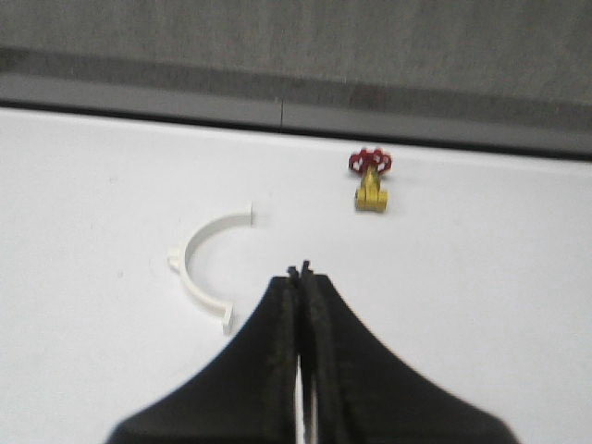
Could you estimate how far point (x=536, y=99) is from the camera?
54.2 cm.
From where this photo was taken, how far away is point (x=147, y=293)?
42.6 cm.
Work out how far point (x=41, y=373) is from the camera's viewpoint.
36.8 cm.
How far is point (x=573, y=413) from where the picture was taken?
36.9 cm.
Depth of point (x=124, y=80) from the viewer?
57.4 cm.
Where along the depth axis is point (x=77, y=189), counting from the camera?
51.5 cm.
